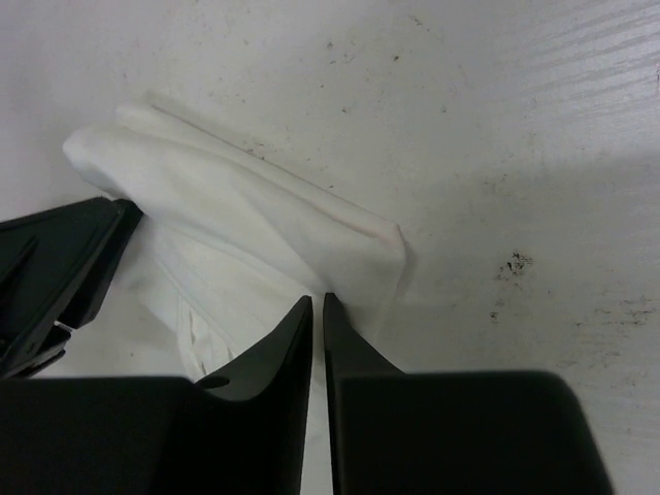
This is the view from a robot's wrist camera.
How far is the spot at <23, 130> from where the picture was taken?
Roughly 31.4 cm from the viewpoint.
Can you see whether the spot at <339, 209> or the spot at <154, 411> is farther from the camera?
The spot at <339, 209> lies farther out.
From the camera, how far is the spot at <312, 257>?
It's roughly 15.7 cm from the lens.
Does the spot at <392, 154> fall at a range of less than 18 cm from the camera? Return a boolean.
True
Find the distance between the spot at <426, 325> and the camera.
Maybe 14.4 cm.
